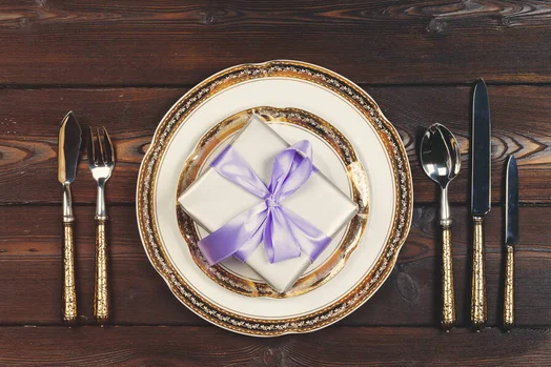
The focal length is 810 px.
What's the straight distance from the silver fork at pixel column 101, row 176 over to the decorative plate at pixel column 328, row 141 (metres)? -> 0.222 m
What's the straight distance from the dinner knife at pixel column 480, row 199 over to point column 533, row 18 (metres)? -> 0.187 m
What's the straight distance from point column 124, row 5 over to the silver spoon at pixel column 443, row 174 (metres)? -> 0.353 m
